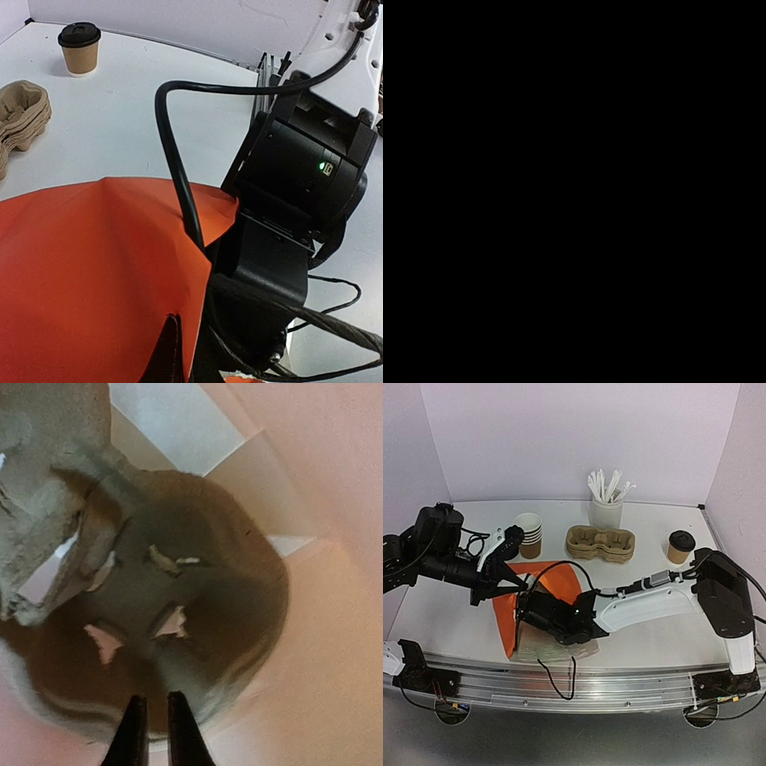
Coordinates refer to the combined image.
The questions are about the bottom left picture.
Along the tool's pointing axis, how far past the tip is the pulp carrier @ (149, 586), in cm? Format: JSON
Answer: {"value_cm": 4.3}
